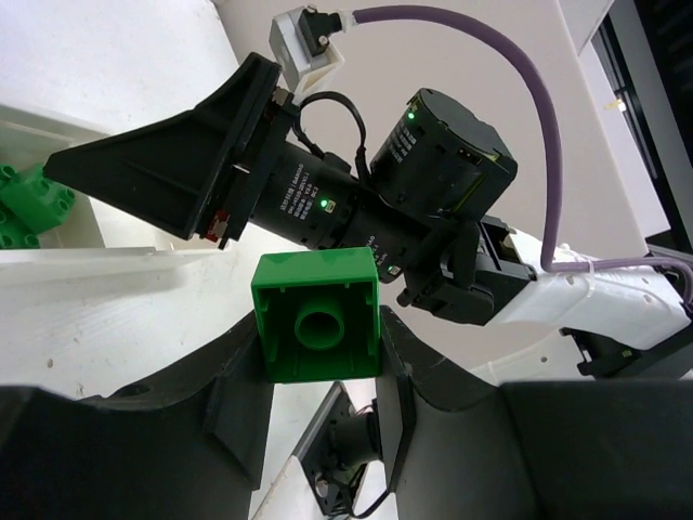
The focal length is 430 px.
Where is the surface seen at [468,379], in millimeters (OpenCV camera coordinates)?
(23, 22, 81)

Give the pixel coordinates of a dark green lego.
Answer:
(317,314)

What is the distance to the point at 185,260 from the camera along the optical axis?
0.38m

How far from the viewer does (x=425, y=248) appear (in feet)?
0.88

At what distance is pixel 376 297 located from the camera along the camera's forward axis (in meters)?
0.11

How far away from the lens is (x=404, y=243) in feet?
0.86

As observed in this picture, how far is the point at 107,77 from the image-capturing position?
16.44 inches

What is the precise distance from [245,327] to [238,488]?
4.1cm

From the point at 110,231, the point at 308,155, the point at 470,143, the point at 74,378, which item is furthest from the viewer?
the point at 110,231

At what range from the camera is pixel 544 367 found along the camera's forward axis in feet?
1.44

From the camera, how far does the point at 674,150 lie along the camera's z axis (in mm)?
3436

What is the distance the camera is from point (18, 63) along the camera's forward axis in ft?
1.07

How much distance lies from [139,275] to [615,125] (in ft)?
6.92

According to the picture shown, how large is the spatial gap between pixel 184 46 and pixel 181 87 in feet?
0.32

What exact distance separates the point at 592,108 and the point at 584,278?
543 mm

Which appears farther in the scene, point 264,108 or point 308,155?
point 308,155

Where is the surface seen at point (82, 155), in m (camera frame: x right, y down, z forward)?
(-0.131, -0.054, 0.206)

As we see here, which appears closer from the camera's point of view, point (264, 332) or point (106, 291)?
point (264, 332)
